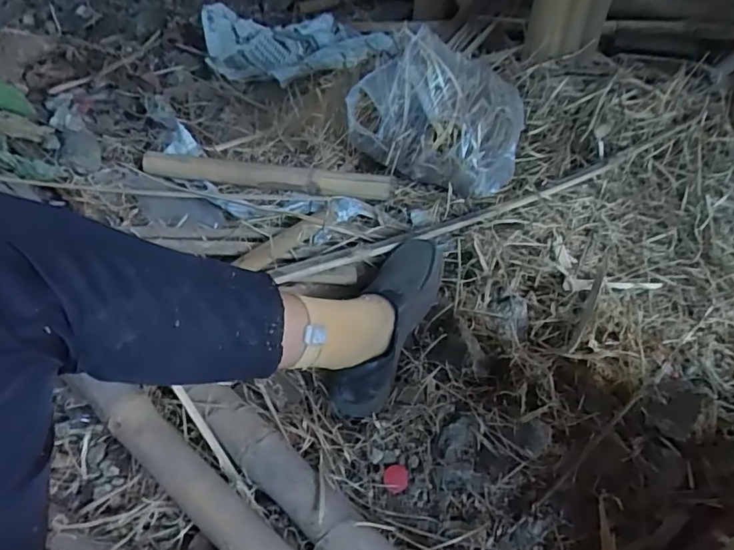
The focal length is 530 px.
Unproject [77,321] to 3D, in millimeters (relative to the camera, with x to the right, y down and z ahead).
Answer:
(-217, 35, 396)

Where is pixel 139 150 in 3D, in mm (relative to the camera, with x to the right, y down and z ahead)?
(-442, -241, 1022)

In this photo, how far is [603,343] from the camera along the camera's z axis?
2.422 ft

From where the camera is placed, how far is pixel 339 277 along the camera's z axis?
75.2cm

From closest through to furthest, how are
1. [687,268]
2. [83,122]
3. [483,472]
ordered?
[483,472]
[687,268]
[83,122]

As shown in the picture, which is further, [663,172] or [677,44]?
[677,44]

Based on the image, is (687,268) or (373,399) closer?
(373,399)

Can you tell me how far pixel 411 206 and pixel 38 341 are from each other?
64.0 cm

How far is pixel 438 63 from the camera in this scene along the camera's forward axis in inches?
33.59

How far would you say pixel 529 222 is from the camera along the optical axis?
84.0 cm

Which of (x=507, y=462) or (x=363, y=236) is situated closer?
(x=507, y=462)

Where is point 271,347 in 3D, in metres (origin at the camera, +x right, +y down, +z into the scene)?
(-0.098, 0.075, 0.538)

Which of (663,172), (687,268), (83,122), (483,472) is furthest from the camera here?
(83,122)

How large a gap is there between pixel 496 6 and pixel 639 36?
1.272 feet

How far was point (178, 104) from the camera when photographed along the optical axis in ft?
3.794

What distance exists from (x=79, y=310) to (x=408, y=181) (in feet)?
2.165

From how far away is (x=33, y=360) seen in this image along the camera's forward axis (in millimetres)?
346

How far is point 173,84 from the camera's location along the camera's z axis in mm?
1241

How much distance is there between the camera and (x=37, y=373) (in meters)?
0.347

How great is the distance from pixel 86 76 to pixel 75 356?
3.370 ft

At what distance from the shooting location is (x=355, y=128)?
910 mm

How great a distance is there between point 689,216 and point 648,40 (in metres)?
0.726

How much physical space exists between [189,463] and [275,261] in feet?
0.968
